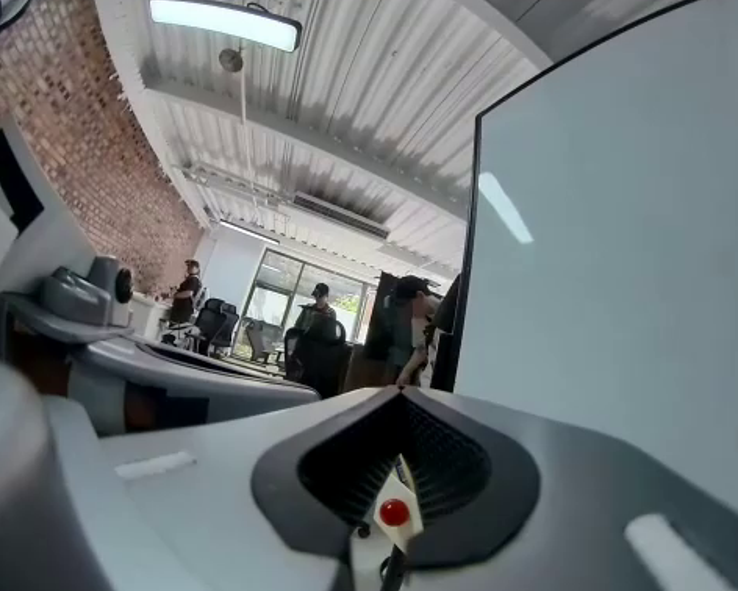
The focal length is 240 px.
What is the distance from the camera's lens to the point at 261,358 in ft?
11.757

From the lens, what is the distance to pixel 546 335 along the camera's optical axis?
9.01 inches

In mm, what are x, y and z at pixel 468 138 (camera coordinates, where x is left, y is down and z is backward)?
(-804, -1328, -1615)

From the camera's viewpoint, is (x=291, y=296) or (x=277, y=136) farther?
(x=291, y=296)

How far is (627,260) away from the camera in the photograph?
0.156 m

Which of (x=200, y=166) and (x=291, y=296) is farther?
(x=291, y=296)

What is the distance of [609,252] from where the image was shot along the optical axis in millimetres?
176

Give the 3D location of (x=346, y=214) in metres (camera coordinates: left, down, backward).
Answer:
(0.315, -1.051, -3.009)

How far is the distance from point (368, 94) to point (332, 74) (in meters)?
0.326

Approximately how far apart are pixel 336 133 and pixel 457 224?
6.131ft

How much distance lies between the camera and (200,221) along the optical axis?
4033mm

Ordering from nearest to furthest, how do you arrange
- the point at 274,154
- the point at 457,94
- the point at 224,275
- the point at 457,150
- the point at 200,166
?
the point at 457,94, the point at 457,150, the point at 274,154, the point at 200,166, the point at 224,275

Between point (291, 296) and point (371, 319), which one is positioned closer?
point (371, 319)

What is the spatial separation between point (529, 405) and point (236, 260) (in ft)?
16.459

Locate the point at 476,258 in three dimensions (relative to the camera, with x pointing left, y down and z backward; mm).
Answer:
(-180, -61, -368)

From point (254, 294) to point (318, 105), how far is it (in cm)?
354.4

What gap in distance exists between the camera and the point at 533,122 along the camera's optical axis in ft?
0.994

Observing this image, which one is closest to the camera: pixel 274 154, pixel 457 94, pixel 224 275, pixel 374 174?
pixel 457 94

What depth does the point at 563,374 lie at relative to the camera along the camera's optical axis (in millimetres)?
198

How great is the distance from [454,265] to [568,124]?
4046 millimetres

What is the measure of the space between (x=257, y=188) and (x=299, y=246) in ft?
4.858

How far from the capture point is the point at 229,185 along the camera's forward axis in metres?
3.069

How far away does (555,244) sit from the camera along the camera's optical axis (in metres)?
0.241
